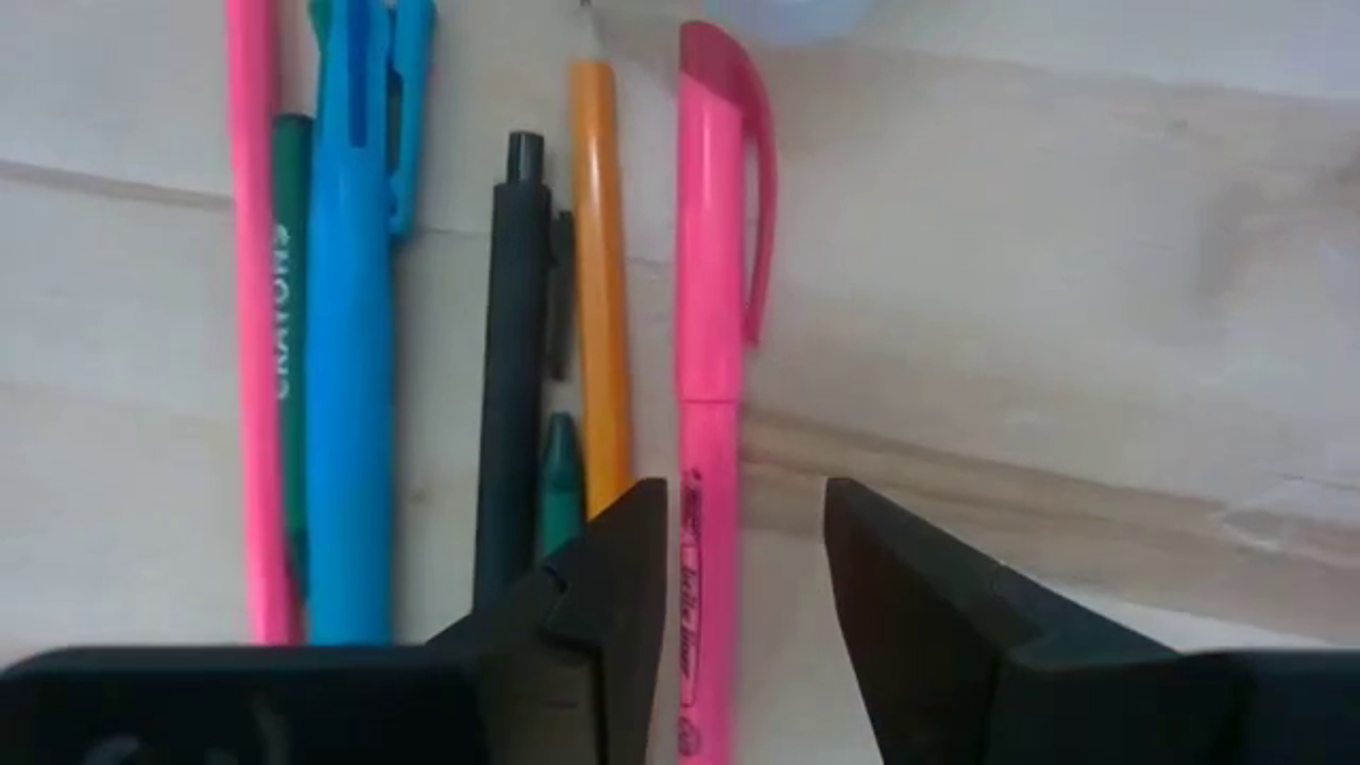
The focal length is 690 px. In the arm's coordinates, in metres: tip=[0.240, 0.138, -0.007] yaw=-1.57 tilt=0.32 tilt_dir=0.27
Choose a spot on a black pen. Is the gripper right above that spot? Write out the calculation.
Black pen: at (513, 362)
Spot straight below the gripper: (748, 494)
Offset right in the picture ~ -0.041 m
Offset up in the picture ~ 0.022 m
Picture right, in the arm's axes = (cos(yaw), sin(yaw)) = (cos(-1.57), sin(-1.57)) = (0.001, -1.000)
Picture up, in the arm's axes = (-sin(yaw), cos(yaw)) = (1.000, 0.001)
Move = offset right * picture right + offset up * picture up = -0.041 * (0.001, -1.000) + 0.022 * (1.000, 0.001) = (0.022, 0.041) m
Target = tip + move = (0.240, 0.138) + (0.022, 0.041) = (0.262, 0.179) m
Distance to move = sqrt(0.022**2 + 0.041**2) = 0.047 m
Lined up (within 0.02 m)? 0.047 >= 0.02, so no
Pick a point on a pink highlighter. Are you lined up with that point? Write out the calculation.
Pink highlighter: at (712, 300)
Spot straight below the gripper: (748, 494)
Offset right in the picture ~ -0.006 m
Offset up in the picture ~ 0.032 m
Picture right, in the arm's axes = (cos(yaw), sin(yaw)) = (cos(-1.57), sin(-1.57)) = (0.001, -1.000)
Picture up, in the arm's axes = (-sin(yaw), cos(yaw)) = (1.000, 0.001)
Move = offset right * picture right + offset up * picture up = -0.006 * (0.001, -1.000) + 0.032 * (1.000, 0.001) = (0.032, 0.006) m
Target = tip + move = (0.240, 0.138) + (0.032, 0.006) = (0.272, 0.144) m
Distance to move = sqrt(0.032**2 + 0.006**2) = 0.033 m
Lined up (within 0.02 m)? 0.033 >= 0.02, so no
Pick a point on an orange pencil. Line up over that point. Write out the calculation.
Orange pencil: at (600, 279)
Spot straight below the gripper: (748, 494)
Offset right in the picture ~ -0.026 m
Offset up in the picture ~ 0.036 m
Picture right, in the arm's axes = (cos(yaw), sin(yaw)) = (cos(-1.57), sin(-1.57)) = (0.001, -1.000)
Picture up, in the arm's axes = (-sin(yaw), cos(yaw)) = (1.000, 0.001)
Move = offset right * picture right + offset up * picture up = -0.026 * (0.001, -1.000) + 0.036 * (1.000, 0.001) = (0.036, 0.026) m
Target = tip + move = (0.240, 0.138) + (0.036, 0.026) = (0.276, 0.164) m
Distance to move = sqrt(0.036**2 + 0.026**2) = 0.044 m
Lined up to begin with (within 0.02 m)? 0.044 >= 0.02, so no
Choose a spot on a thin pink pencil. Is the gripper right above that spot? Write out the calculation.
Thin pink pencil: at (258, 300)
Spot straight below the gripper: (748, 494)
Offset right in the picture ~ -0.089 m
Offset up in the picture ~ 0.032 m
Picture right, in the arm's axes = (cos(yaw), sin(yaw)) = (cos(-1.57), sin(-1.57)) = (0.001, -1.000)
Picture up, in the arm's axes = (-sin(yaw), cos(yaw)) = (1.000, 0.001)
Move = offset right * picture right + offset up * picture up = -0.089 * (0.001, -1.000) + 0.032 * (1.000, 0.001) = (0.032, 0.089) m
Target = tip + move = (0.240, 0.138) + (0.032, 0.089) = (0.272, 0.227) m
Distance to move = sqrt(0.032**2 + 0.089**2) = 0.095 m
Lined up (within 0.02 m)? 0.095 >= 0.02, so no
